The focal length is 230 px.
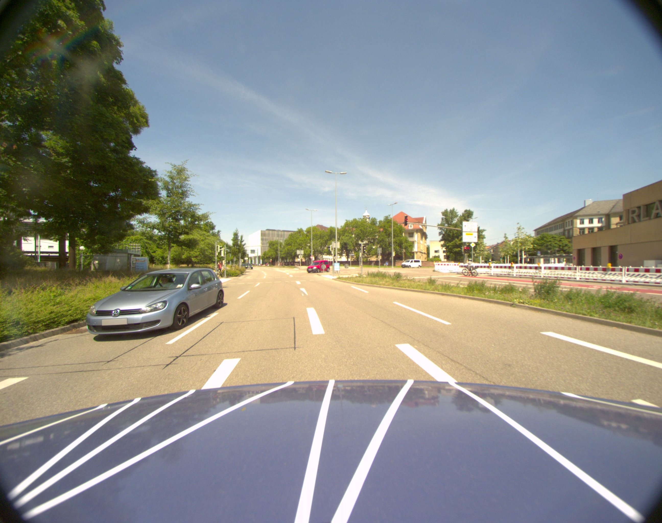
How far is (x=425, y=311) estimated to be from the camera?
737 cm

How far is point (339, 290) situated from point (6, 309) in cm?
1084

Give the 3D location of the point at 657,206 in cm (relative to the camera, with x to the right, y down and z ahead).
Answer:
(2561, -449, 1832)

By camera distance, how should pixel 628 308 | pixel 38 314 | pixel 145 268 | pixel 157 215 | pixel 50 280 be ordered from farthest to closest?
pixel 145 268, pixel 50 280, pixel 157 215, pixel 628 308, pixel 38 314

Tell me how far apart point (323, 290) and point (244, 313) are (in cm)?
579

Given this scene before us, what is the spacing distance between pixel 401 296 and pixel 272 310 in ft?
18.4

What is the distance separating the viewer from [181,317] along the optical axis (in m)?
5.79

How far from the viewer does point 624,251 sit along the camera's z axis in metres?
21.7

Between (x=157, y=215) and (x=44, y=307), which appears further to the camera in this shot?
(x=157, y=215)

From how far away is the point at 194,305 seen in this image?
252 inches

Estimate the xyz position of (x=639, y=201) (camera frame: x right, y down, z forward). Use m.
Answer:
(26.37, -5.33, 19.95)

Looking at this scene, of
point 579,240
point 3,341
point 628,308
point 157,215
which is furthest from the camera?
point 579,240

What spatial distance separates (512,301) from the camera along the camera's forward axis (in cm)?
743

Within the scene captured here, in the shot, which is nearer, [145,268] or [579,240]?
[145,268]

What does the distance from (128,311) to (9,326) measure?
2.39 meters

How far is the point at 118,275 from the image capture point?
19.3 m

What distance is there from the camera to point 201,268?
1875 inches

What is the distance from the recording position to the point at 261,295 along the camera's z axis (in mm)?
12058

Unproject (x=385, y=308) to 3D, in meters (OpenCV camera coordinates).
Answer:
(1.81, 1.52, 7.93)

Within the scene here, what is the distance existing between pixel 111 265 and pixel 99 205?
1236 centimetres

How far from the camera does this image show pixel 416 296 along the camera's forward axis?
10.4 m

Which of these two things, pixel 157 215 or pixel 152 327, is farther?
pixel 157 215

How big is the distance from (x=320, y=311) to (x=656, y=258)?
2804 centimetres
